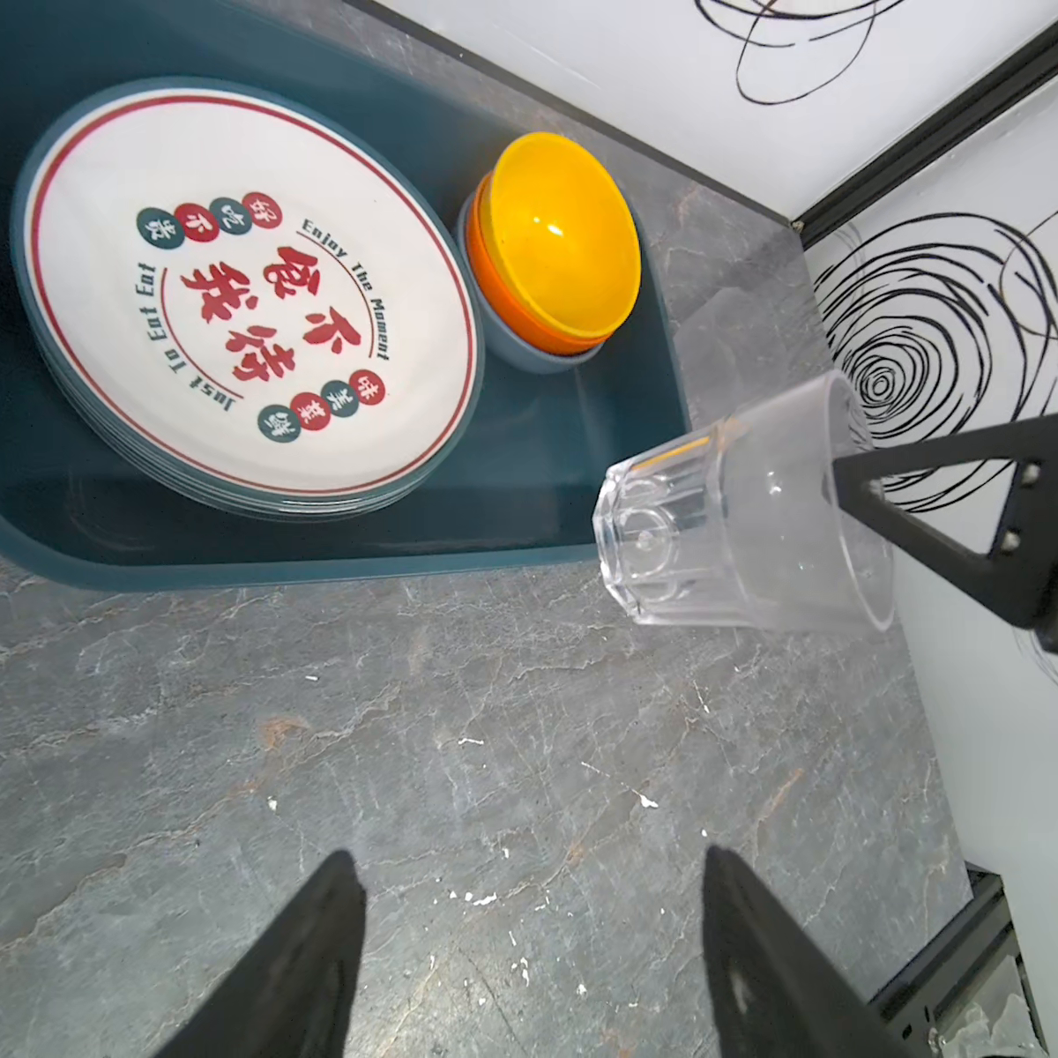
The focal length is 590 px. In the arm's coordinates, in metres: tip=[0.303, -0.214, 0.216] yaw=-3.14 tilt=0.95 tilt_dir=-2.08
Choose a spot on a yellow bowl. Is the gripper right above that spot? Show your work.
Yellow bowl: pixel (555, 218)
Going straight down, the gripper lands at: (255, 798)
Error right in the image: about 0.122 m
Error up in the image: about 0.318 m
Image right, in the arm's axes = (cos(yaw), sin(yaw)) = (cos(-3.14), sin(-3.14)) = (-1.000, -0.002)
Image up, in the arm's axes = (-sin(yaw), cos(yaw)) = (0.002, -1.000)
Move = error right * image right + error up * image up = 0.122 * (-1.000, -0.002) + 0.318 * (0.002, -1.000) = (-0.121, -0.318) m
Target = tip + move = (0.303, -0.214) + (-0.121, -0.318) = (0.182, -0.532) m
Length of the move = sqrt((-0.121)^2 + (-0.318)^2) = 0.340 m
Lined up (within 0.02 m)? 0.340 >= 0.02, so no
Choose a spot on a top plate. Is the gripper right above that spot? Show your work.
Top plate: pixel (244, 280)
Going straight down, the gripper lands at: (255, 798)
Error right in the image: about -0.041 m
Error up in the image: about 0.217 m
Image right, in the arm's axes = (cos(yaw), sin(yaw)) = (cos(-3.14), sin(-3.14)) = (-1.000, -0.002)
Image up, in the arm's axes = (-sin(yaw), cos(yaw)) = (0.002, -1.000)
Move = error right * image right + error up * image up = -0.041 * (-1.000, -0.002) + 0.217 * (0.002, -1.000) = (0.041, -0.217) m
Target = tip + move = (0.303, -0.214) + (0.041, -0.217) = (0.344, -0.431) m
Length of the move = sqrt(0.041^2 + (-0.217)^2) = 0.221 m
Lined up (within 0.02 m)? 0.221 >= 0.02, so no
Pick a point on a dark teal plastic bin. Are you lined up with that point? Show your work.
Dark teal plastic bin: pixel (39, 487)
Going straight down, the gripper lands at: (255, 798)
Error right in the image: about -0.097 m
Error up in the image: about 0.112 m
Image right, in the arm's axes = (cos(yaw), sin(yaw)) = (cos(-3.14), sin(-3.14)) = (-1.000, -0.002)
Image up, in the arm's axes = (-sin(yaw), cos(yaw)) = (0.002, -1.000)
Move = error right * image right + error up * image up = -0.097 * (-1.000, -0.002) + 0.112 * (0.002, -1.000) = (0.097, -0.112) m
Target = tip + move = (0.303, -0.214) + (0.097, -0.112) = (0.400, -0.326) m
Length of the move = sqrt(0.097^2 + (-0.112)^2) = 0.148 m
Lined up (within 0.02 m)? 0.148 >= 0.02, so no
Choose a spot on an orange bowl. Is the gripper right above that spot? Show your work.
Orange bowl: pixel (502, 302)
Going straight down, the gripper lands at: (255, 798)
Error right in the image: about 0.084 m
Error up in the image: about 0.242 m
Image right, in the arm's axes = (cos(yaw), sin(yaw)) = (cos(-3.14), sin(-3.14)) = (-1.000, -0.002)
Image up, in the arm's axes = (-sin(yaw), cos(yaw)) = (0.002, -1.000)
Move = error right * image right + error up * image up = 0.084 * (-1.000, -0.002) + 0.242 * (0.002, -1.000) = (-0.084, -0.242) m
Target = tip + move = (0.303, -0.214) + (-0.084, -0.242) = (0.219, -0.456) m
Length of the move = sqrt((-0.084)^2 + (-0.242)^2) = 0.256 m
Lined up (within 0.02 m)? 0.256 >= 0.02, so no
